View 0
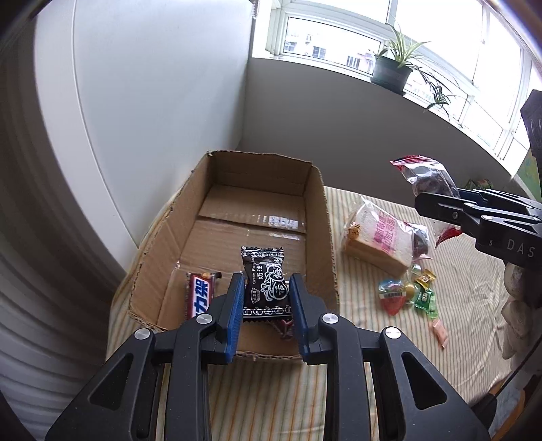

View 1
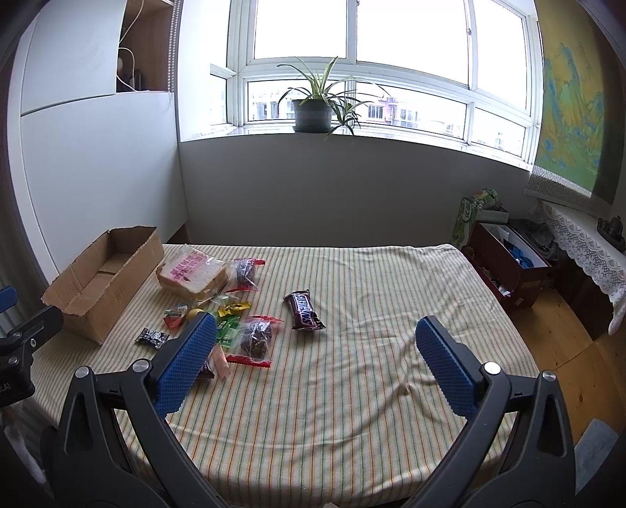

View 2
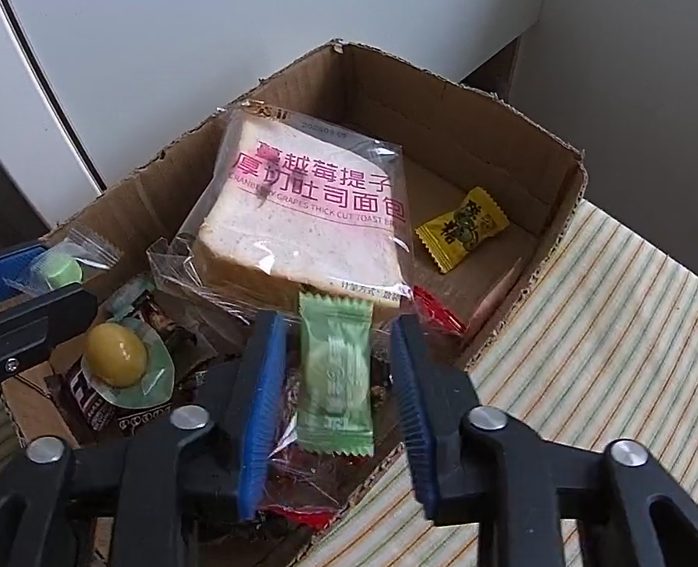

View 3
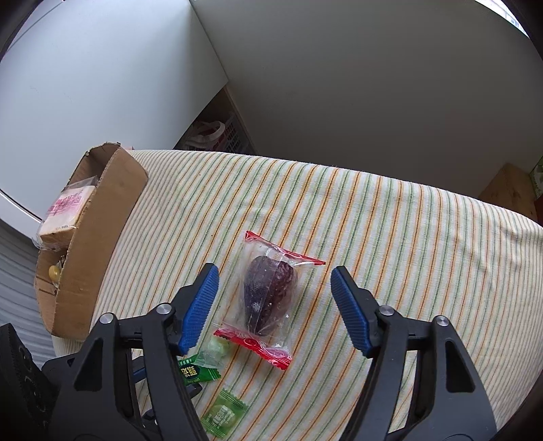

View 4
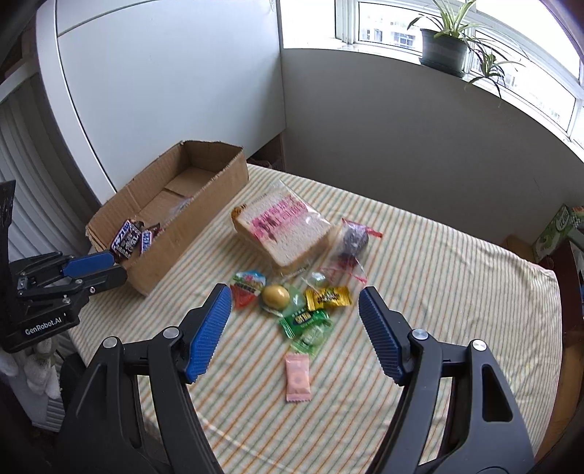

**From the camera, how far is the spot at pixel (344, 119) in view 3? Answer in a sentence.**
The distance from the camera to the spot at pixel (344, 119) in view 3 is 0.558m.

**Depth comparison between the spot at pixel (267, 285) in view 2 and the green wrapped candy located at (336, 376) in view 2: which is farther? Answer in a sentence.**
For the spot at pixel (267, 285) in view 2 versus the green wrapped candy located at (336, 376) in view 2, the deeper object is the spot at pixel (267, 285) in view 2.

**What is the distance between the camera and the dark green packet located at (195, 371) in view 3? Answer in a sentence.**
The dark green packet located at (195, 371) in view 3 appears at a camera distance of 0.112m.

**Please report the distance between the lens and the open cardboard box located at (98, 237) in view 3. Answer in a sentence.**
From the look of it, the open cardboard box located at (98, 237) in view 3 is 0.173m from the camera.

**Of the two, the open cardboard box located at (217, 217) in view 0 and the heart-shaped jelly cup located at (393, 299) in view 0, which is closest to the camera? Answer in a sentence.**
Of the two, the open cardboard box located at (217, 217) in view 0 and the heart-shaped jelly cup located at (393, 299) in view 0, the one nearest the camera is the heart-shaped jelly cup.

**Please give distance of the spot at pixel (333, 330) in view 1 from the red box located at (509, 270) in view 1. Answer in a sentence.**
The distance separating the spot at pixel (333, 330) in view 1 and the red box located at (509, 270) in view 1 is roughly 0.642m.

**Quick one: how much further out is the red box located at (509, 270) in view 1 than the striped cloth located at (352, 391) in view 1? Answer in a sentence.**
The additional distance from the camera to the red box located at (509, 270) in view 1, beyond the striped cloth located at (352, 391) in view 1, is 0.347m.

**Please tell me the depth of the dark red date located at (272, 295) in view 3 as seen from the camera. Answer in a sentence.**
The camera's distance to the dark red date located at (272, 295) in view 3 comes out to 0.107m.

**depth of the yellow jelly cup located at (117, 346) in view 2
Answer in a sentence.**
The yellow jelly cup located at (117, 346) in view 2 has a depth from the camera of 0.186m.

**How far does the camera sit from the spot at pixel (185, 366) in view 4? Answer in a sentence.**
Measured from the camera, the spot at pixel (185, 366) in view 4 is 0.058m away.

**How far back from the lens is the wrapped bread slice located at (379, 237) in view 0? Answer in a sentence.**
The wrapped bread slice located at (379, 237) in view 0 is at a depth of 0.248m.

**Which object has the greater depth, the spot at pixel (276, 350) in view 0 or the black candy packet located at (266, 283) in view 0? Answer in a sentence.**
Of the spot at pixel (276, 350) in view 0 and the black candy packet located at (266, 283) in view 0, the one farther from the camera is the spot at pixel (276, 350) in view 0.

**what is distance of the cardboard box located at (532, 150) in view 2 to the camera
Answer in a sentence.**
The cardboard box located at (532, 150) in view 2 lies at roughly 0.221m from the camera.

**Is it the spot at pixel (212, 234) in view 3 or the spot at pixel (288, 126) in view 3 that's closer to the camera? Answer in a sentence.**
Of the spot at pixel (288, 126) in view 3 and the spot at pixel (212, 234) in view 3, the one nearer the lens is the spot at pixel (212, 234) in view 3.

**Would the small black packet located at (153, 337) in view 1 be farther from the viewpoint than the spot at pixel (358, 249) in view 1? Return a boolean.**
false

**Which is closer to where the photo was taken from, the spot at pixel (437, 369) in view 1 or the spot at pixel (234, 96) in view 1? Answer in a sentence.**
In the depth comparison of the spot at pixel (437, 369) in view 1 and the spot at pixel (234, 96) in view 1, the closer one is the spot at pixel (437, 369) in view 1.

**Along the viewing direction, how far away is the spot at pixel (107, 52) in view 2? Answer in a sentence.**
The depth of the spot at pixel (107, 52) in view 2 is 0.201m.

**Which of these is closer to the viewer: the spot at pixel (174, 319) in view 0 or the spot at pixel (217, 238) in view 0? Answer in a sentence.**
In the comparison between the spot at pixel (174, 319) in view 0 and the spot at pixel (217, 238) in view 0, the closer to the camera is the spot at pixel (174, 319) in view 0.

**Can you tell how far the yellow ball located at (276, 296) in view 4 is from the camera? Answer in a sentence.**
The camera is separated from the yellow ball located at (276, 296) in view 4 by 0.225m.

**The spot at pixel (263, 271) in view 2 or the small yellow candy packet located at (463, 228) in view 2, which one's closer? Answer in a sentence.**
Weighing the small yellow candy packet located at (463, 228) in view 2 against the spot at pixel (263, 271) in view 2 for camera distance, the nearer is the spot at pixel (263, 271) in view 2.

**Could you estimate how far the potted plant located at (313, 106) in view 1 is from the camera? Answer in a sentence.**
The image puts the potted plant located at (313, 106) in view 1 at a depth of 0.691m.

